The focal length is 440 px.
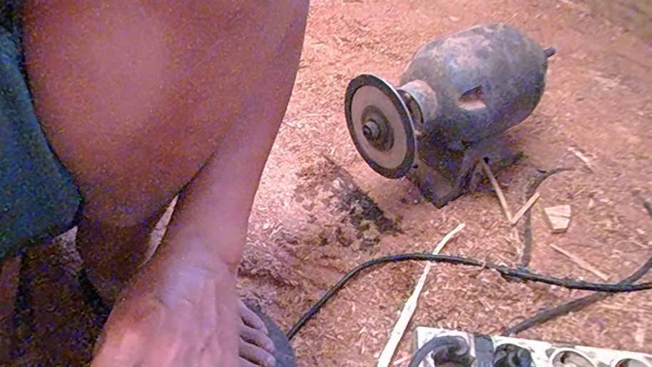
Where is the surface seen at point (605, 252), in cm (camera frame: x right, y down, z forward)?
(35.6, 8.8, 55.8)

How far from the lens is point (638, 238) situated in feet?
1.870

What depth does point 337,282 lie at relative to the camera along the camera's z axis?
0.508m

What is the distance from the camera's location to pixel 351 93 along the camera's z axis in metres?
0.512

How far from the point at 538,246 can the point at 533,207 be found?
65mm

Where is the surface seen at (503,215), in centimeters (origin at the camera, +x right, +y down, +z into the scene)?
(23.6, 4.2, 58.3)

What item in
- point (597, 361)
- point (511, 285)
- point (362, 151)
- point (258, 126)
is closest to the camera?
point (258, 126)

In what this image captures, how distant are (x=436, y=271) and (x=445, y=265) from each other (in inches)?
0.55

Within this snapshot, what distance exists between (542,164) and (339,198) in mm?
331

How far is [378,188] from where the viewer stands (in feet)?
2.049

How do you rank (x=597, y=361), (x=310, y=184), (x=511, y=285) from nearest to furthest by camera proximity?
(x=597, y=361) → (x=511, y=285) → (x=310, y=184)

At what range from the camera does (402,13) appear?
1102mm

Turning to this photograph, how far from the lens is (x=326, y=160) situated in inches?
25.47

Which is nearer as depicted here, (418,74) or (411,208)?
(418,74)

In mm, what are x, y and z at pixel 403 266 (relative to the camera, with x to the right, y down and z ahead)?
(90, 97, 511)

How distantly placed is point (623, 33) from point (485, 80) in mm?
767

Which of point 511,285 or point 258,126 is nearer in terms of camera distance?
point 258,126

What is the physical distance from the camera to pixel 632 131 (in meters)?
0.775

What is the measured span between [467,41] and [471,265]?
10.53 inches

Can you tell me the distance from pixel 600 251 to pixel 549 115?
31.3cm

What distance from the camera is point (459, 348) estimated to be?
0.375m

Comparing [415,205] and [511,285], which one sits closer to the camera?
[511,285]

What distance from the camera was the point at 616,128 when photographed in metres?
0.771
